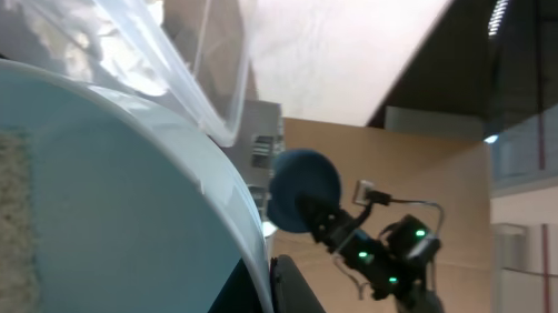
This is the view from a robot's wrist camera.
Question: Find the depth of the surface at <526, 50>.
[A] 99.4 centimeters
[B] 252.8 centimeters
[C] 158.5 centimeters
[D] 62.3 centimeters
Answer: C

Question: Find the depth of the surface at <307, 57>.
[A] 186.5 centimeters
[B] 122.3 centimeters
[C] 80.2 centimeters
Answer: C

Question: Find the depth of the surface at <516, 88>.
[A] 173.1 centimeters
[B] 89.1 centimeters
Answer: A

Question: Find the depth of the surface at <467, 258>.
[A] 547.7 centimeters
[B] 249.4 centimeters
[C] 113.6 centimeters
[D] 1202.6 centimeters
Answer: C

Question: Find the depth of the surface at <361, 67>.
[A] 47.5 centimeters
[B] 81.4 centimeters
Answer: B

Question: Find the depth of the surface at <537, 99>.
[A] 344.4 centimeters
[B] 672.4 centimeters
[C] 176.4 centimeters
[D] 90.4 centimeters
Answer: C

